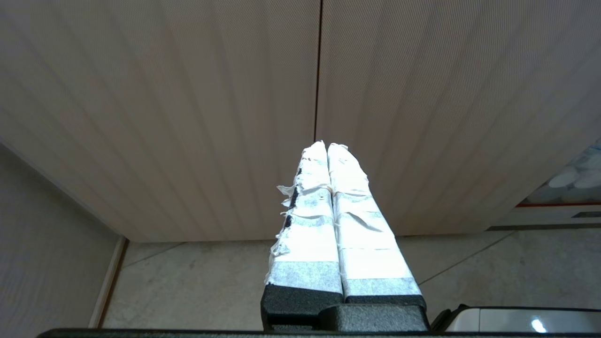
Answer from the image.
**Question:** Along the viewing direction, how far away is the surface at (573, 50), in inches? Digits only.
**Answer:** 12.4

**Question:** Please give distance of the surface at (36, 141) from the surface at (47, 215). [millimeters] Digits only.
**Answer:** 197

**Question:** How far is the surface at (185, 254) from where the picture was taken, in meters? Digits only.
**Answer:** 0.751

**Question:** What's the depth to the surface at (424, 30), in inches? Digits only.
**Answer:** 11.4

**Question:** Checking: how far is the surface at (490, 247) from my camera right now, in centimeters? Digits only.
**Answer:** 76.2

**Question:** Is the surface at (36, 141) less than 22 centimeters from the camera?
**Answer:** No

